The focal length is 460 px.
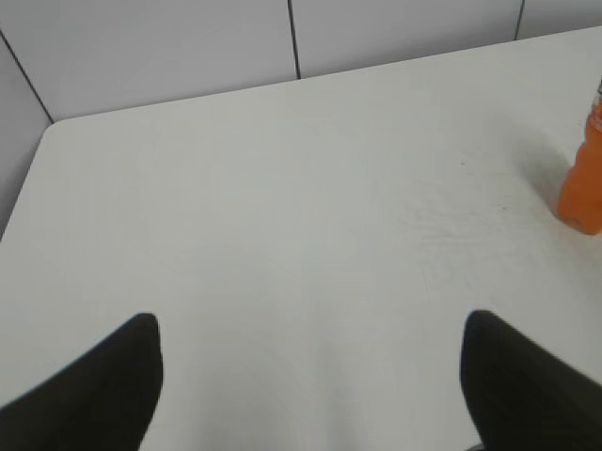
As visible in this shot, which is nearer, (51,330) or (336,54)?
(51,330)

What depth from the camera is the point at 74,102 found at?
737 millimetres

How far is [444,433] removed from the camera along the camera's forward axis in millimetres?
346

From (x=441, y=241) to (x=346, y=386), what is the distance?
185 millimetres

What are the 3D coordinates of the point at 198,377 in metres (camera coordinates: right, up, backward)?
(-0.088, -0.144, -0.399)

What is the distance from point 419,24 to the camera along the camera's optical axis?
2.446 ft

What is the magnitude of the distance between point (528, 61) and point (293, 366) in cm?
59.7

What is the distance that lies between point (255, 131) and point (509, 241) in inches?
14.42

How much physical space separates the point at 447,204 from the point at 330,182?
138mm

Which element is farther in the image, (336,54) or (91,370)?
(336,54)

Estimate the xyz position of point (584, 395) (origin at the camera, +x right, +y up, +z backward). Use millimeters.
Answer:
(46, -30, -76)

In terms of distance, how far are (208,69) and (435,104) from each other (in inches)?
13.93

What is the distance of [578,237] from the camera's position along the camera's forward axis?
18.24 inches

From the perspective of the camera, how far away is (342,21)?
718mm

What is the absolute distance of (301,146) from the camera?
62.5 cm

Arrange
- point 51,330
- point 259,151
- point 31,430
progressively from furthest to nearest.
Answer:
1. point 259,151
2. point 51,330
3. point 31,430

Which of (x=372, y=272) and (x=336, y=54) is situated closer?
(x=372, y=272)

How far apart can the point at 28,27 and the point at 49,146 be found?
0.542 ft

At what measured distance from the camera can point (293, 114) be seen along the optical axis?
684 mm

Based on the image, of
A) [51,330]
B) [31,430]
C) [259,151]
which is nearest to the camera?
[31,430]

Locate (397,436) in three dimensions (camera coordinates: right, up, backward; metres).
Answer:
(0.072, -0.169, -0.348)

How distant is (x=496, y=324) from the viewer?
0.100 meters

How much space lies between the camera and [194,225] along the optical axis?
536 millimetres
